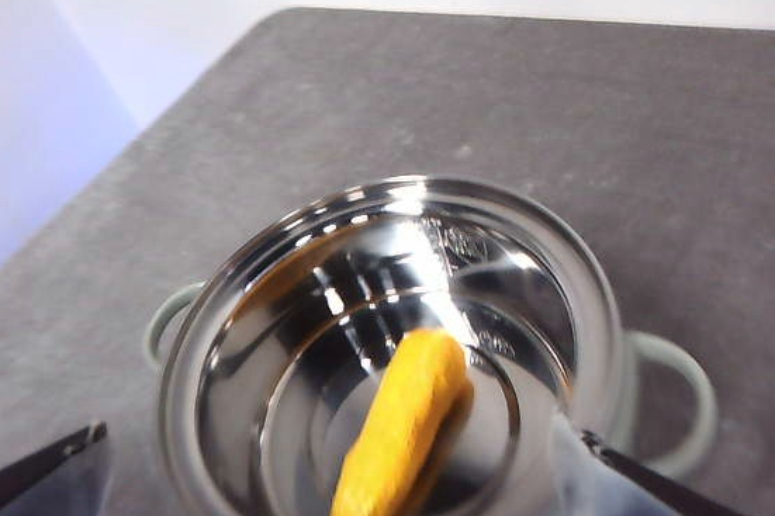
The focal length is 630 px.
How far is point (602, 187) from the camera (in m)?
0.51
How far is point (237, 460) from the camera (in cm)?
36.3
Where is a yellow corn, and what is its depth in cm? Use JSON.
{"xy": [404, 432], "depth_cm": 34.6}
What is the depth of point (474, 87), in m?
0.65
